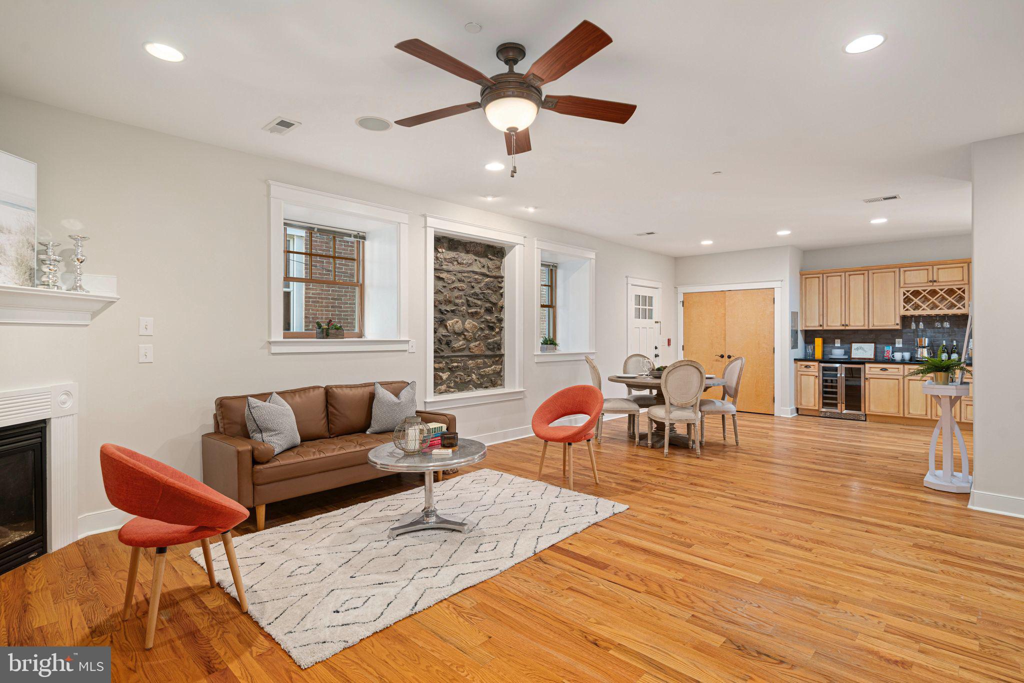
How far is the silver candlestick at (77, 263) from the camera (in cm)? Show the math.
Edge pixels: (78, 234), (78, 292)
Actual span ~ 34.7 cm
Span in pixels = 292 - 234 = 58 px
Focal length ~ 510 px
Distance from the camera = focal length * actual span / span in pixels = 510 * 34.7 / 58 = 305.1 cm
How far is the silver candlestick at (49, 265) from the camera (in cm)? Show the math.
Edge pixels: (49, 241), (49, 289)
Actual span ~ 28.2 cm
Span in pixels = 289 - 241 = 48 px
Distance from the camera = focal length * actual span / span in pixels = 510 * 28.2 / 48 = 299.6 cm
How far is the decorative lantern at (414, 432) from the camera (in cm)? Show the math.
Edge pixels: (412, 415), (411, 454)
Actual span ~ 23.7 cm
Span in pixels = sqrt((412 - 411)**2 + (454 - 415)**2) = 39 px
Distance from the camera = focal length * actual span / span in pixels = 510 * 23.7 / 39 = 309.9 cm
